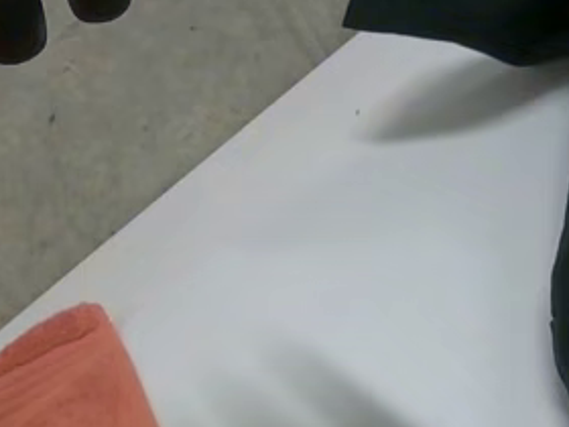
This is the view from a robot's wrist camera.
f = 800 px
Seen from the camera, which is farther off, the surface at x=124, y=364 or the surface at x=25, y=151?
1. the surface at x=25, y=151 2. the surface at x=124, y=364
1. the surface at x=25, y=151
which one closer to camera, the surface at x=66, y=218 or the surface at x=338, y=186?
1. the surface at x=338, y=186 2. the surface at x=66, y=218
1. the surface at x=338, y=186
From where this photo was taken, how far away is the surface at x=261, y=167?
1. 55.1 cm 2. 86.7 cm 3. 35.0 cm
1. 55.1 cm
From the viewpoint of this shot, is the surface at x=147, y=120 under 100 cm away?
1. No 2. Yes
2. Yes
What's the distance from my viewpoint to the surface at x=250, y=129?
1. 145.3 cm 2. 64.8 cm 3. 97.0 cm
2. 64.8 cm
